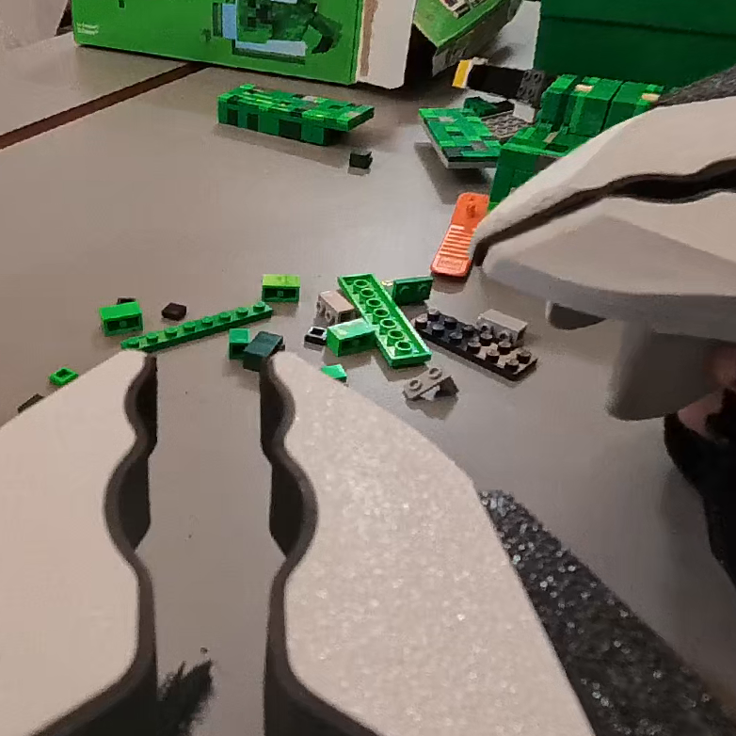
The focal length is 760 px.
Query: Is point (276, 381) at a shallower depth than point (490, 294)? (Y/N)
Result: Y
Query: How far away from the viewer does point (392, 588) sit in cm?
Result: I'd say 8.2 centimeters.
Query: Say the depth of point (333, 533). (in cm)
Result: The depth is 8.8 centimeters.
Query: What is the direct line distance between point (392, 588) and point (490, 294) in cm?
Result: The distance is about 27.4 centimeters.
